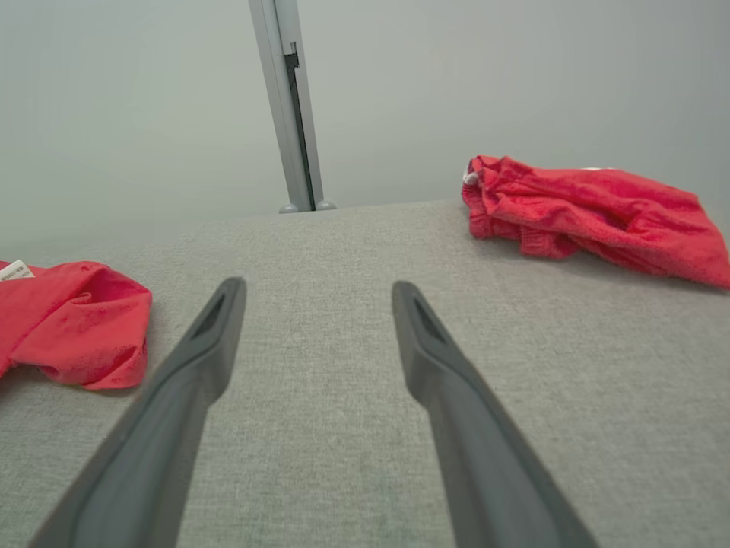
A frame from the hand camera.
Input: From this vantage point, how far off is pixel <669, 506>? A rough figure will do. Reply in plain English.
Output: Its depth is about 15 centimeters.
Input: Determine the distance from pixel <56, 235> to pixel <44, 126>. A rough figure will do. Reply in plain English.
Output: roughly 24 centimeters
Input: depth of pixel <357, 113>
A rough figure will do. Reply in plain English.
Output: Approximately 60 centimeters.
